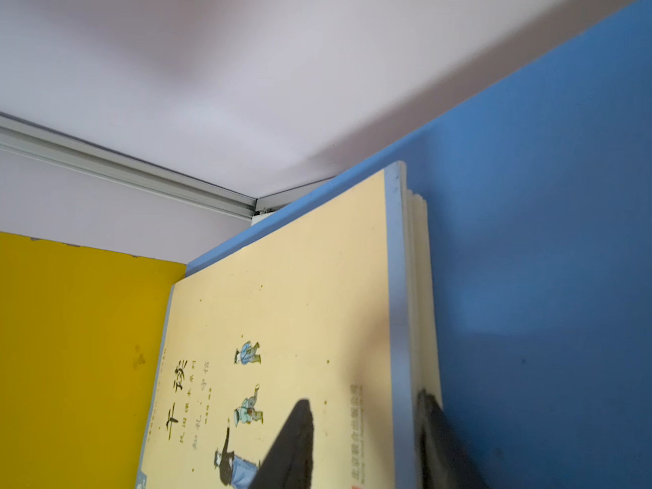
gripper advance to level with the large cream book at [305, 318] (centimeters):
3.8
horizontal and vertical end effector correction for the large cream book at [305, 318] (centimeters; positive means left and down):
[2.2, -0.2]
